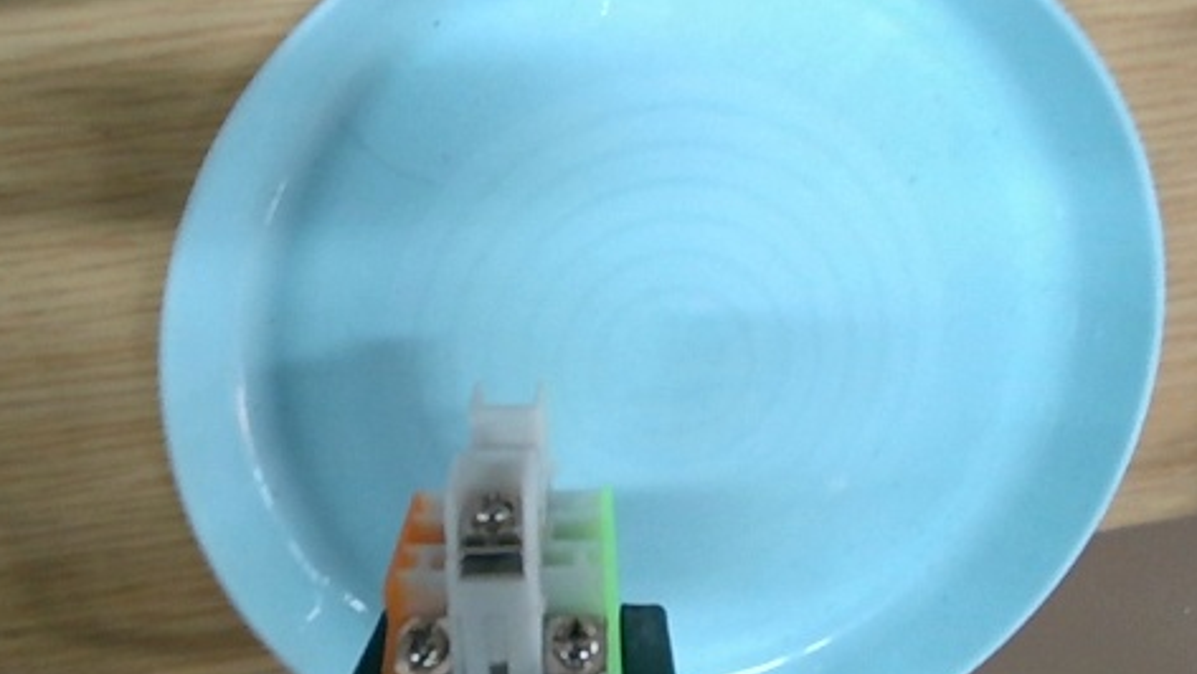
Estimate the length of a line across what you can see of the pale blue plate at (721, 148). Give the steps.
True span ~ 18.6 cm
Edges: (183, 225), (1155, 358)
Apparent span = sqrt((1155 - 183)**2 + (358 - 225)**2) = 981 px
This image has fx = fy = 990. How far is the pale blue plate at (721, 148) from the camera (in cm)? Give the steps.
Depth = focal length * true span / apparent span = 990 * 18.6 / 981 = 18.8 cm
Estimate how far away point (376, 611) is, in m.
0.200
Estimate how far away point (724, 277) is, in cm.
19.6
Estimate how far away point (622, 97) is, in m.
0.181
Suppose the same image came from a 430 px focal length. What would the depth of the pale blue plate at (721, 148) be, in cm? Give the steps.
Depth = focal length * true span / apparent span = 430 * 18.6 / 981 = 8.2 cm
